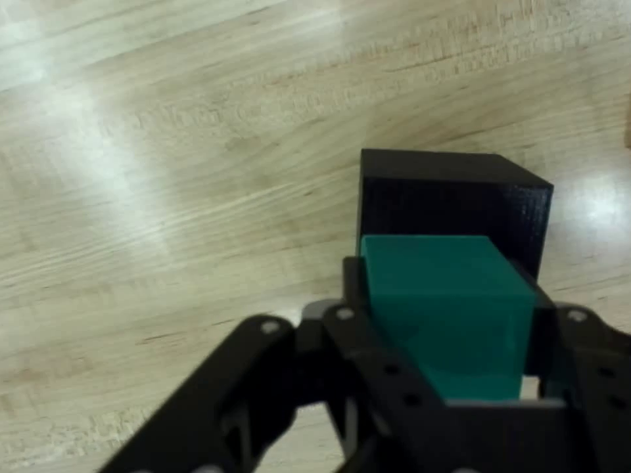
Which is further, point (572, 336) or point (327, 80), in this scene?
point (327, 80)

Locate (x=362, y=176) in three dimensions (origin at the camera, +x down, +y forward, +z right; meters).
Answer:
(-0.021, 0.170, 0.017)

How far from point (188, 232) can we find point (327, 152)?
0.281 feet

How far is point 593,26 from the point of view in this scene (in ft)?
0.674

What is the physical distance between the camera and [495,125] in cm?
22.4

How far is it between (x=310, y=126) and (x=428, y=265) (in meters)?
0.116

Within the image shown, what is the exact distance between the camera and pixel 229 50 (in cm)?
22.8

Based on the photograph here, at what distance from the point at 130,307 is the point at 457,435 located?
0.241m

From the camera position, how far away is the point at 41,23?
0.236 m

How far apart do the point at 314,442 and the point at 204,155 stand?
18.1cm

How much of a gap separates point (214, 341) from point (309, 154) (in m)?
0.121

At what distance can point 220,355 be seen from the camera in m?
0.106

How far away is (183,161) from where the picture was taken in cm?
24.8

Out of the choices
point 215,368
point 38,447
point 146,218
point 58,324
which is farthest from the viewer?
point 38,447

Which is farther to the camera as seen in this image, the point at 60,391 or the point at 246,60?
the point at 60,391

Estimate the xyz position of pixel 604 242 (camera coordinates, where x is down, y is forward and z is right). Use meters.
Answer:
(0.003, 0.234, 0.146)

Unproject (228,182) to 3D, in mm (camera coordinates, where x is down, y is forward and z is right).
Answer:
(-28, 248, -44)

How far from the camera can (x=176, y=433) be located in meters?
0.085

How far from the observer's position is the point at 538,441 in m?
0.083

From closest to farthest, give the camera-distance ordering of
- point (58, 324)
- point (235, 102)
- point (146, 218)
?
point (235, 102) < point (146, 218) < point (58, 324)

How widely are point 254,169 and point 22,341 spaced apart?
0.177 meters

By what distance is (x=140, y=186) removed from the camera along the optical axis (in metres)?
0.255

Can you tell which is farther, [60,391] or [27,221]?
[60,391]
